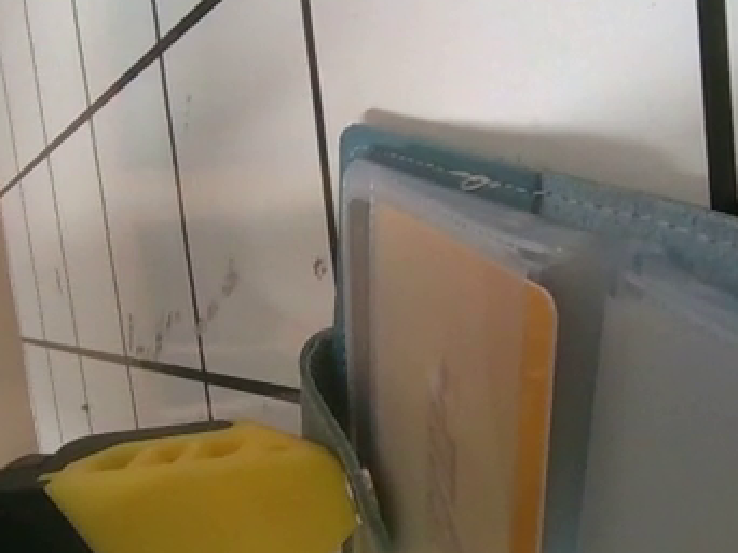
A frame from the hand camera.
<question>Say the depth of the point at (326, 344).
A. 59.2 centimeters B. 26.0 centimeters C. 17.3 centimeters D. 39.2 centimeters</question>
<answer>C</answer>
<question>Is the point at (631, 93) more than 20 centimeters from where the picture was taken?
A. No B. Yes</question>
<answer>A</answer>
<question>Quick one: depth of the point at (85, 3)?
A. 19.8 centimeters B. 11.6 centimeters C. 33.8 centimeters D. 57.6 centimeters</question>
<answer>C</answer>
<question>Of the point at (16, 476) and the point at (417, 182), which is a longer way from the camera?
A. the point at (417, 182) B. the point at (16, 476)</question>
<answer>B</answer>
